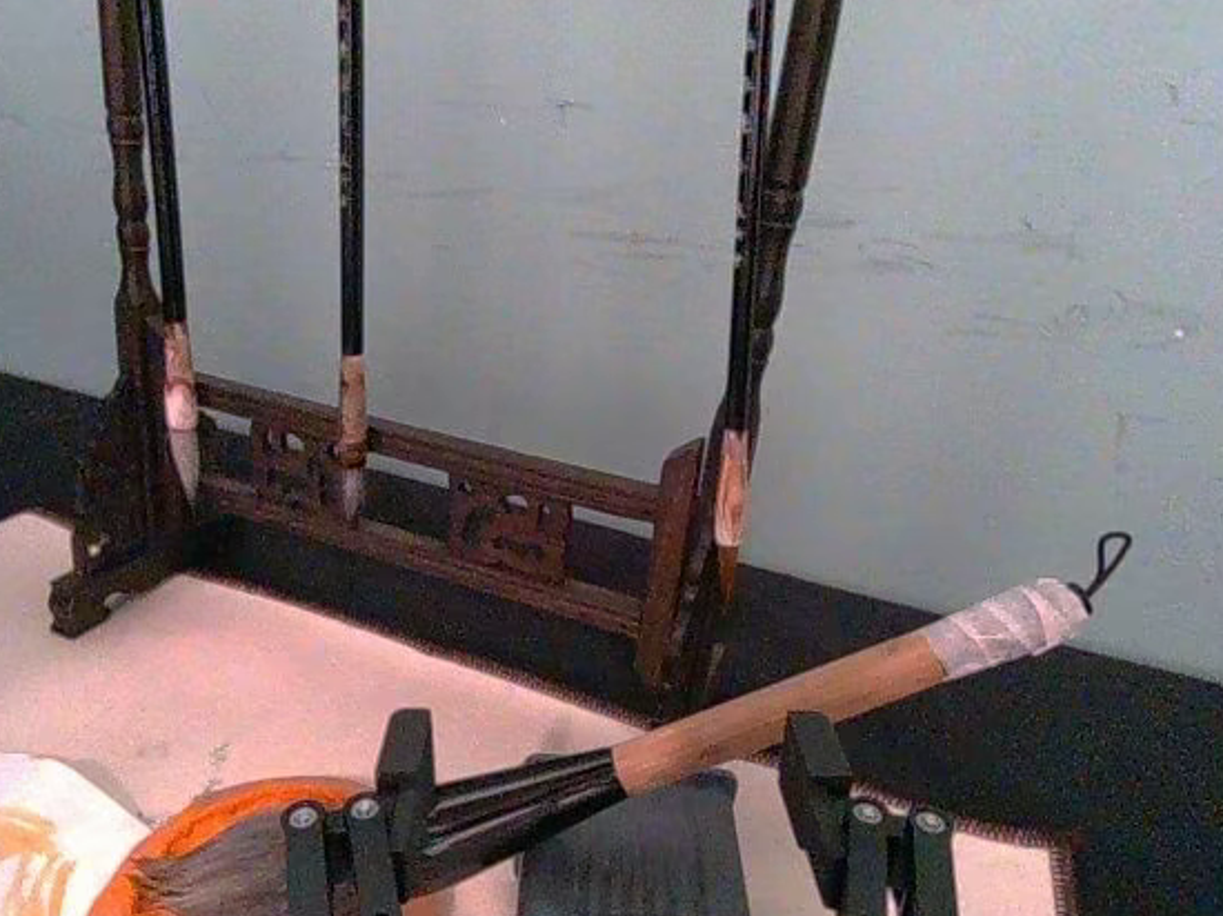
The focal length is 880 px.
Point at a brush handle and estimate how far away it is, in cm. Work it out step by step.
Location: (1026, 621)
Endpoints: (619, 781), (1080, 599)
Apparent size = √((1080 - 619)² + (781 - 599)²) = 496 px
Actual size ≈ 11.6 cm
Depth = focal length · actual size / apparent size = 880 · 11.6 / 496 = 20.6 cm
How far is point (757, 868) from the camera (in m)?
0.285
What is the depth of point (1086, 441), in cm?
39.2
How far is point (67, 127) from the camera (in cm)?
55.2
